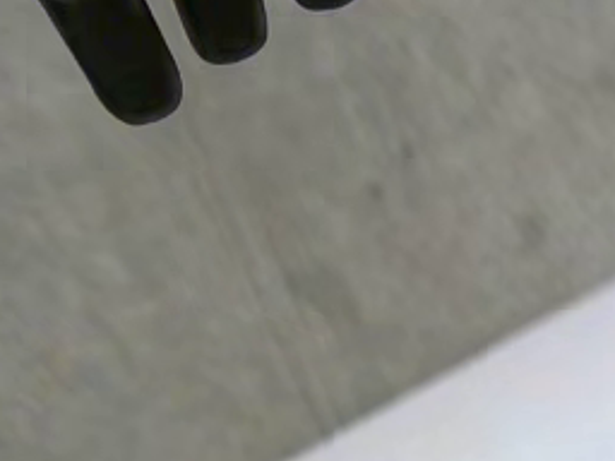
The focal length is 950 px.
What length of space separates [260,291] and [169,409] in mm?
101

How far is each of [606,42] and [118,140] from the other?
397 millimetres

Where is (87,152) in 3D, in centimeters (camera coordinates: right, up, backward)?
(-13.8, 4.9, -65.2)

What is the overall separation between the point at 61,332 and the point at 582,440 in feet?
1.127

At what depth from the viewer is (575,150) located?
29.86 inches

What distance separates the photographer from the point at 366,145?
70.6 centimetres

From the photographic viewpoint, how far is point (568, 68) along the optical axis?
757mm

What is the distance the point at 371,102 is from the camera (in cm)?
70.8

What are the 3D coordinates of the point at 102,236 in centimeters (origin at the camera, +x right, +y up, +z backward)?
(-13.1, -0.5, -65.4)

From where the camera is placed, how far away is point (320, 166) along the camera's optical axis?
69.7 centimetres

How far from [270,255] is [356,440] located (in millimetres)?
145

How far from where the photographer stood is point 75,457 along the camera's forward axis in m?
0.649

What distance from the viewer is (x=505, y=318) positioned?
2.429ft

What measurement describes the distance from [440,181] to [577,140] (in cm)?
13.0

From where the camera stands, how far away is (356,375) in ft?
2.313

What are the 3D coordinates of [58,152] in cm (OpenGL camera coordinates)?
(-15.5, 4.9, -64.7)

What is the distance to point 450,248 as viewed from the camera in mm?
726

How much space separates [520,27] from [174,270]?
0.327 m
